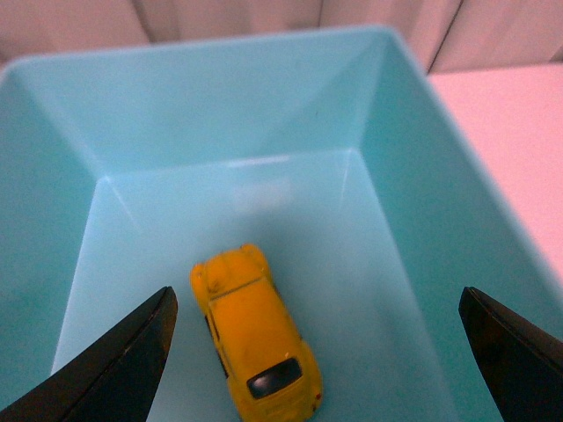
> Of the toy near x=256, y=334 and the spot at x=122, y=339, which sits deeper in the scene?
the toy near x=256, y=334
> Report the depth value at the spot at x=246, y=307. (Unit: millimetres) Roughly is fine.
~183 mm
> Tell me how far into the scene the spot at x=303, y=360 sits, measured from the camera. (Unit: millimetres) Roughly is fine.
~170 mm
